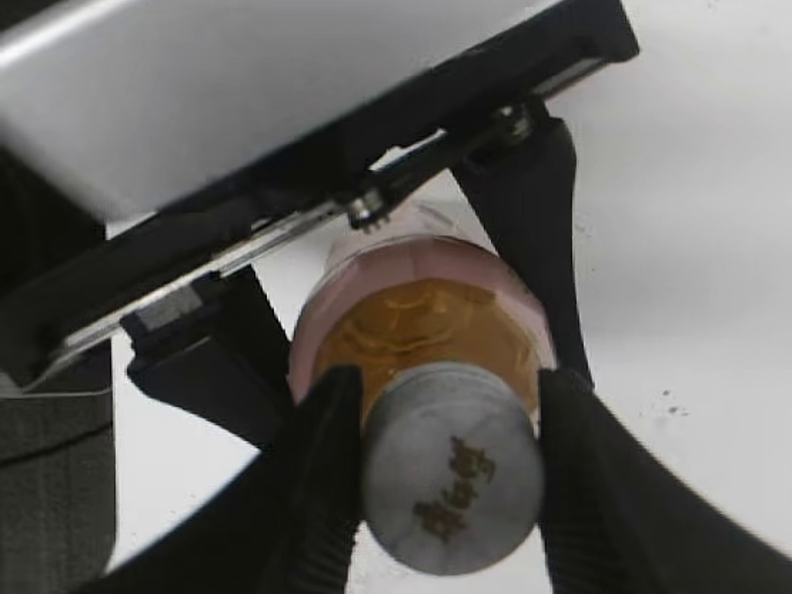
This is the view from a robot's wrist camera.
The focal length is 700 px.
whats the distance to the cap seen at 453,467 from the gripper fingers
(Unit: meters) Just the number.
0.017
